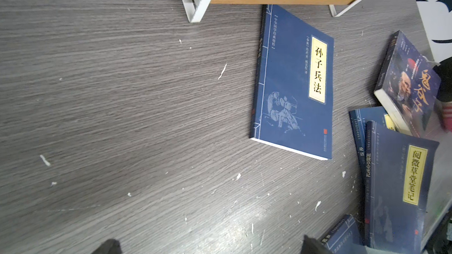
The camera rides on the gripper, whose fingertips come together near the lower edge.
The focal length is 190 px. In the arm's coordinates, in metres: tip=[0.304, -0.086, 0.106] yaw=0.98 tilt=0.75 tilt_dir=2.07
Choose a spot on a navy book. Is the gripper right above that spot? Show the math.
Navy book: at (291, 113)
Going straight down, the gripper lands at: (169, 218)
Gap right in the image ~ 0.157 m
Gap up in the image ~ 0.115 m
Image right, in the arm's axes = (cos(yaw), sin(yaw)) = (cos(0.98), sin(0.98)) = (0.557, 0.830)
Image up, in the arm's axes = (-sin(yaw), cos(yaw)) = (-0.830, 0.557)
Move = gap right * image right + gap up * image up = 0.157 * (0.557, 0.830) + 0.115 * (-0.830, 0.557) = (-0.008, 0.194) m
Target = tip + move = (0.304, -0.086) + (-0.008, 0.194) = (0.296, 0.108) m
Length of the move = sqrt((-0.008)**2 + 0.194**2) = 0.194 m
Lined up (within 0.02 m)? 0.194 >= 0.02, so no
